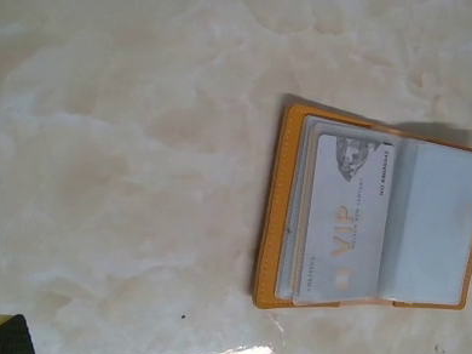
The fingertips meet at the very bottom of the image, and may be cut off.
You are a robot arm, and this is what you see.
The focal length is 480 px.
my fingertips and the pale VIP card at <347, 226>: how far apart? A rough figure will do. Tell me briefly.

The pale VIP card at <347, 226> is 17 centimetres away.

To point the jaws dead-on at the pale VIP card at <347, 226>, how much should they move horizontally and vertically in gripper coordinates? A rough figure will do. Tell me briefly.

Shift 4 centimetres right and 7 centimetres down.

